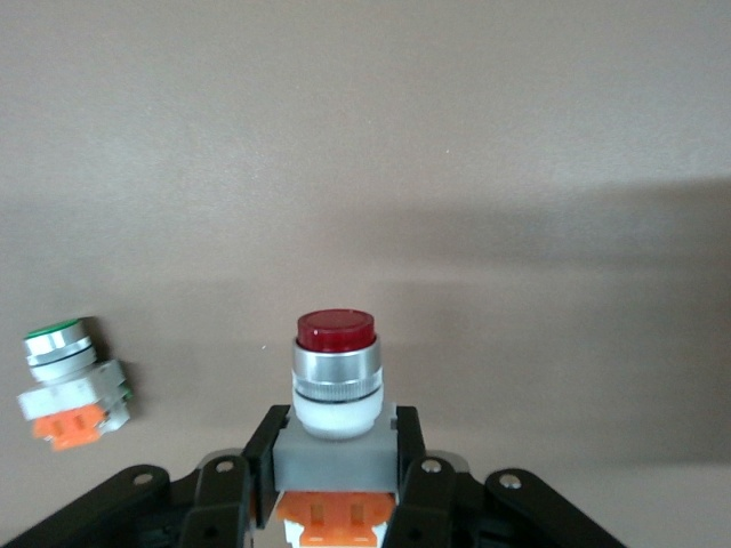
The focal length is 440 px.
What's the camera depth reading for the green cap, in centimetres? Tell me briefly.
Close to 22.2 centimeters.
